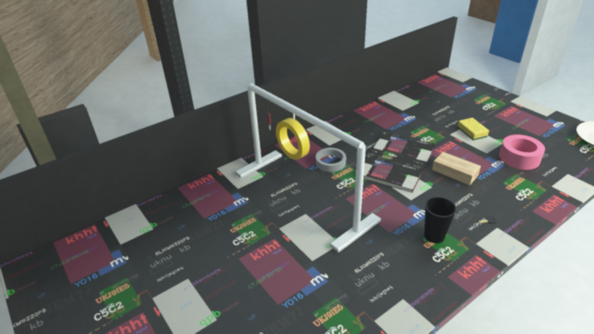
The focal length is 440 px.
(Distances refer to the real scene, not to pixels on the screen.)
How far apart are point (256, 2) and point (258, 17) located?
7.8 cm

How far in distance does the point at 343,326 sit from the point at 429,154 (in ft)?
2.17

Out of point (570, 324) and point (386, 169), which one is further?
point (570, 324)

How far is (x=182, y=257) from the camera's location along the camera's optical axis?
1.10 meters

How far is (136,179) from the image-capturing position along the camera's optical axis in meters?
1.23

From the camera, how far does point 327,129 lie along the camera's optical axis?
3.373ft

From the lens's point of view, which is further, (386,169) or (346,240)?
(386,169)

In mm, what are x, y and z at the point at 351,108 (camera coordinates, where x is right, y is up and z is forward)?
(199, 216, 1637)

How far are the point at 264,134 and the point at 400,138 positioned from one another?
0.44 m

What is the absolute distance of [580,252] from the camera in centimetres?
192.1

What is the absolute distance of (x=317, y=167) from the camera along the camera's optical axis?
53.88 inches

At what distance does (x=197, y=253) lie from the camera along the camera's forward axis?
1.10 m

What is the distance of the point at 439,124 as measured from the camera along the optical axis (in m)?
1.54

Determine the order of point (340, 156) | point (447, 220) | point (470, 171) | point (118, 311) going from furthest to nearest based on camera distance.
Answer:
1. point (340, 156)
2. point (470, 171)
3. point (447, 220)
4. point (118, 311)

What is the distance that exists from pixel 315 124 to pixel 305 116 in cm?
3.8

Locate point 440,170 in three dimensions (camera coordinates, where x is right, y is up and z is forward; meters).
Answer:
(0.426, -0.011, 1.317)

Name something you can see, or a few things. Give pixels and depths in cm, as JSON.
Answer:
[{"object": "block", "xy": [456, 167], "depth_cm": 128.3}, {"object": "sponge", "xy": [473, 128], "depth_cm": 146.0}, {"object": "book", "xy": [398, 161], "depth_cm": 135.6}]

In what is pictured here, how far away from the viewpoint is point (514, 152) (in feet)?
4.31
